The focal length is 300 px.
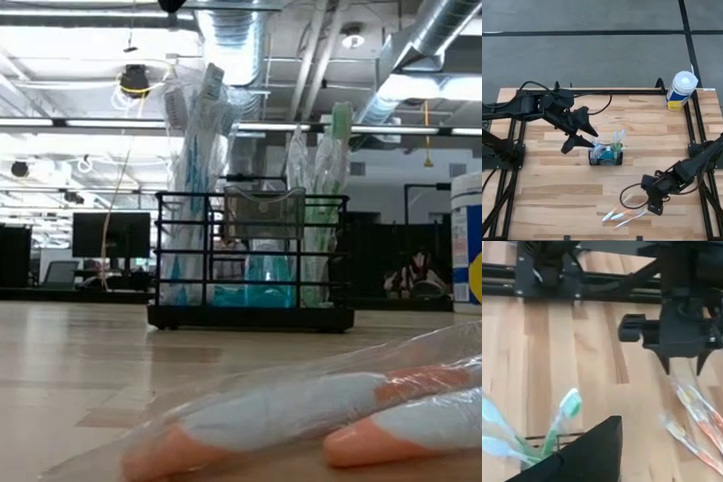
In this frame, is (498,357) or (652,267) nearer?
(498,357)

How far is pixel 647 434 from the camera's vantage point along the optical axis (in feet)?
1.511

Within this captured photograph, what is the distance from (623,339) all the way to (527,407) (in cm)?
18.0

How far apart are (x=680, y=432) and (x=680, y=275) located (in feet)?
0.819

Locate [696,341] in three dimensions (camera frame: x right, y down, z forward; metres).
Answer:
(0.116, -0.024, 0.351)

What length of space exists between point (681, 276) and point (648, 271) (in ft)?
0.898

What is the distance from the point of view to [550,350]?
54.8 centimetres

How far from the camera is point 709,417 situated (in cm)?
49.1

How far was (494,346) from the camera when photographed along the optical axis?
1.768 feet

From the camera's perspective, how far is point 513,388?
0.490 m

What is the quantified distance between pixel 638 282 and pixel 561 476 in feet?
1.977

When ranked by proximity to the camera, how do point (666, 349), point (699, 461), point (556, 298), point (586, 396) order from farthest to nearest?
point (556, 298)
point (586, 396)
point (699, 461)
point (666, 349)

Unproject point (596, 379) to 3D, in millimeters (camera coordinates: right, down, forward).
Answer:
(-8, 31, 519)

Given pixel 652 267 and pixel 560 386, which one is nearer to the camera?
pixel 560 386

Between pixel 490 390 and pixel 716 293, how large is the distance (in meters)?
0.357

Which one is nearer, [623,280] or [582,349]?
[582,349]

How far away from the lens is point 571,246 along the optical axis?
555 millimetres

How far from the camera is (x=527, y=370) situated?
1.688 feet

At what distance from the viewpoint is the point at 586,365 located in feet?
1.756

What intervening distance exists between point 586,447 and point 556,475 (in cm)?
1.5

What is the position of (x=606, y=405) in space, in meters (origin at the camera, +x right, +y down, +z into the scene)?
(0.008, 0.072, 0.487)

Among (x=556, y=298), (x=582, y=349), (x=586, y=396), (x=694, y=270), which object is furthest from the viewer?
(x=556, y=298)

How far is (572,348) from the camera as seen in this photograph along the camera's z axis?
55.7 centimetres
